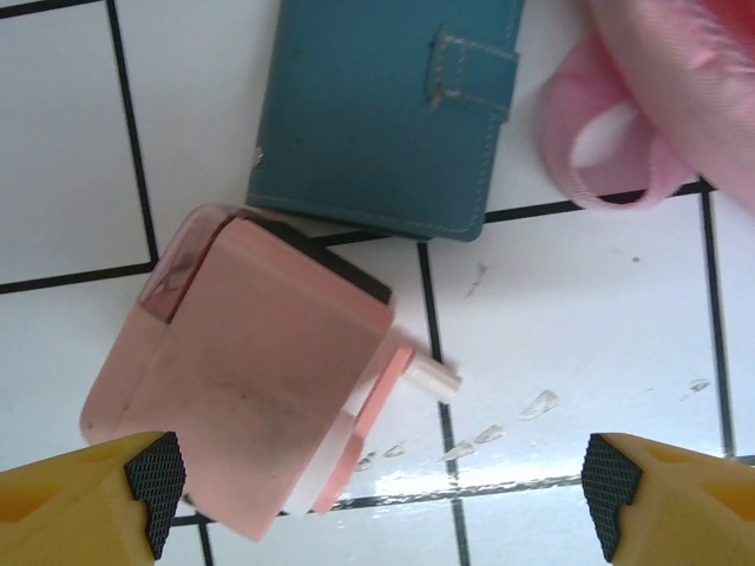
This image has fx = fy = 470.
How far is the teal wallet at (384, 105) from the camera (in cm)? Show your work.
Physical span ≈ 7.6 cm
Edge pixels: (268, 85), (501, 125)
Span in the image = sqrt((501 - 268)^2 + (125 - 85)^2) = 236 px
Depth = focal length * physical span / span in the image = 470 * 7.6 / 236 = 15.1 cm
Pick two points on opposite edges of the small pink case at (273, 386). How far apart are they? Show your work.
Physical span ≈ 7.9 cm
Edge pixels: (136, 301), (363, 442)
Span in the image = sqrt((363 - 136)^2 + (442 - 301)^2) = 267 px
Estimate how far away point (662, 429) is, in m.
0.17
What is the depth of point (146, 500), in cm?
8.1
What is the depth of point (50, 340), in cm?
17.9
